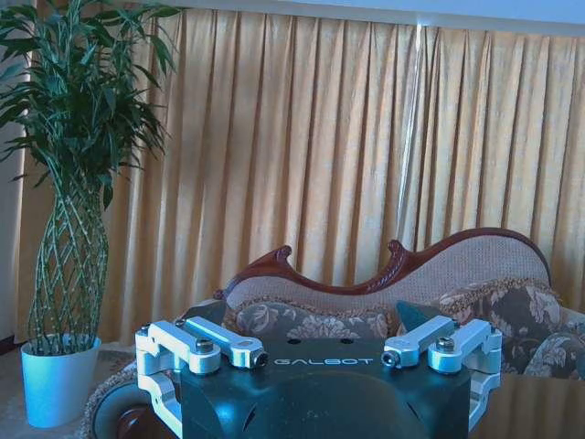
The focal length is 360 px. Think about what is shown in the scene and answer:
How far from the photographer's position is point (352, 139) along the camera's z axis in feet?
7.735

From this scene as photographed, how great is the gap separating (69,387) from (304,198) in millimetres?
1621

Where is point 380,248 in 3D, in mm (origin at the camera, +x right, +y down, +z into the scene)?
(567, 157, 2353)

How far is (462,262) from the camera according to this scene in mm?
1788

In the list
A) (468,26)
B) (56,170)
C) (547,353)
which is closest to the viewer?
(547,353)

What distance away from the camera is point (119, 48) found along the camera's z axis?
1753 mm

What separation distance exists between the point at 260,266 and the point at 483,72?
1957 millimetres

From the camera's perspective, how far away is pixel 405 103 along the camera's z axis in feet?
7.701

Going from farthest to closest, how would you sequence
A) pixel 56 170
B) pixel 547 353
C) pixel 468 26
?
pixel 468 26, pixel 56 170, pixel 547 353

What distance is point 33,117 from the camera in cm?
159.6

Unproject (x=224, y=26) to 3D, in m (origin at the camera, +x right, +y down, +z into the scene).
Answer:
(-0.458, -1.306, 2.359)

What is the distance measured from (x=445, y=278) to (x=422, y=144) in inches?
39.26

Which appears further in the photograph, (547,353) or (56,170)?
(56,170)

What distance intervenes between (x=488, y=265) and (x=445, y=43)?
4.998ft

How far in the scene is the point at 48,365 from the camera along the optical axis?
1.609 m

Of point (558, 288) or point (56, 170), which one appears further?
point (558, 288)

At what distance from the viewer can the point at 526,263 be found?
5.796ft

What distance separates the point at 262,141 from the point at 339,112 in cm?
53.7

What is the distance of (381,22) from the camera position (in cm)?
232.1

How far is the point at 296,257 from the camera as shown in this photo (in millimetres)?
2396

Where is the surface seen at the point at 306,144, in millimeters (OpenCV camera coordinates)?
(84, -526, 2369)

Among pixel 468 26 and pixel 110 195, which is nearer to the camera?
pixel 110 195

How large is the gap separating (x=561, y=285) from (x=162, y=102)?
2.913 m
